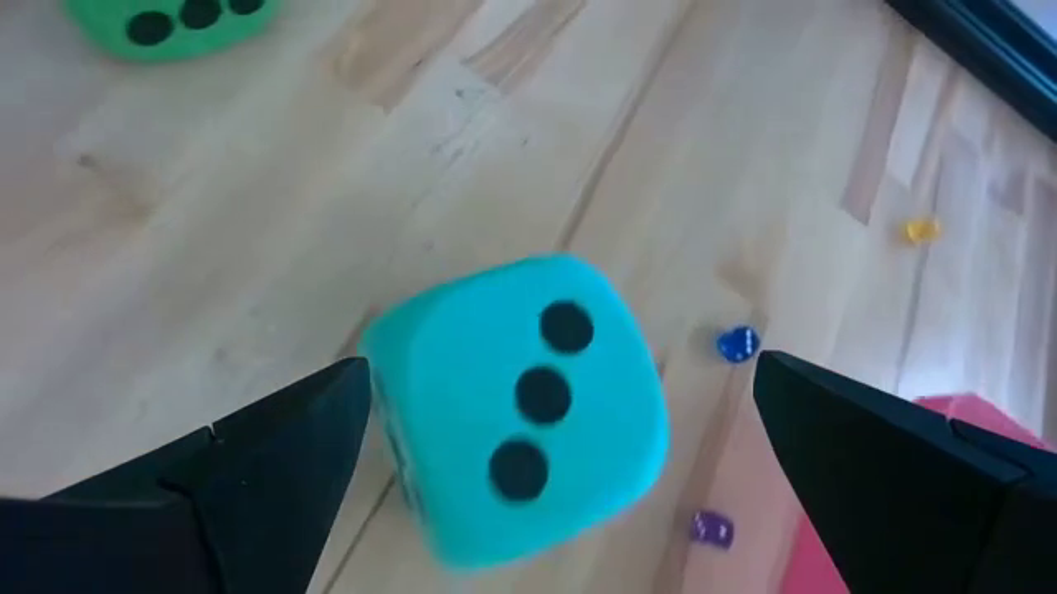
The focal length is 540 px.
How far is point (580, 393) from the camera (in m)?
0.156
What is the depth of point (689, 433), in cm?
25.5
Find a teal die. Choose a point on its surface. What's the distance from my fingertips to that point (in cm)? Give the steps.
Where the fingertips would meet: at (579, 387), depth ≈ 10.9 cm
Teal die: at (519, 396), depth ≈ 15.0 cm
Forward = object depth - fingertip depth = 15.0 - 10.9 = 4.1 cm
Right of the fingertips ≈ -1.3 cm
Down from the fingertips ≈ 1.0 cm
Distance = √(forward² + right² + down²) = √(4.1² + (-1.3)² + 1.0²) = 4.4 cm
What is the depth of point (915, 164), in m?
0.367
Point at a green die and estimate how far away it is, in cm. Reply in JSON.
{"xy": [144, 30], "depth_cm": 19.5}
